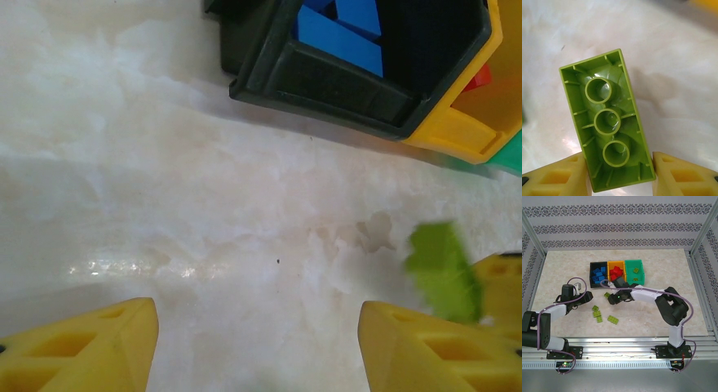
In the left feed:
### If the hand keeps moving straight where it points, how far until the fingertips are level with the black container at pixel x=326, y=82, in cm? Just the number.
8

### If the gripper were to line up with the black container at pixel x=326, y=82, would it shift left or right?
right

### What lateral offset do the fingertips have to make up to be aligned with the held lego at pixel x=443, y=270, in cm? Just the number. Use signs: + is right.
9

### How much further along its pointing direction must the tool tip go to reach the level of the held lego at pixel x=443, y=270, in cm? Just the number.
6

